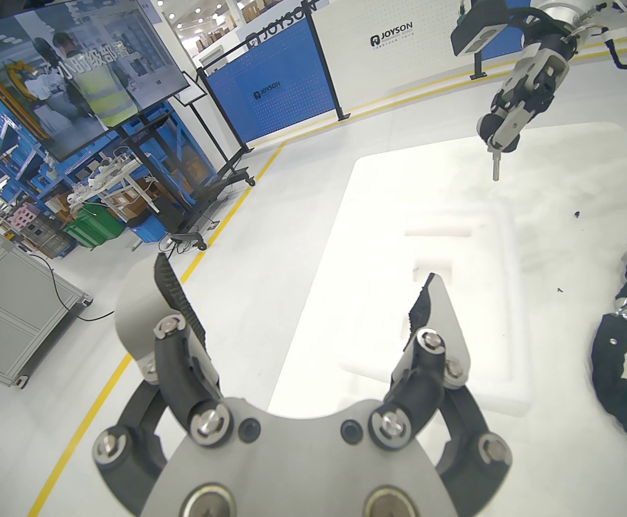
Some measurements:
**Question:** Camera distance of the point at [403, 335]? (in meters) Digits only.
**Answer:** 0.30

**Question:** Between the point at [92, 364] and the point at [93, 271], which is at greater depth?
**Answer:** point at [93, 271]

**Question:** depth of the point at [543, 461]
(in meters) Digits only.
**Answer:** 0.20

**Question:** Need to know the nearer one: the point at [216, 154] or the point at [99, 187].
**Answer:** point at [99, 187]

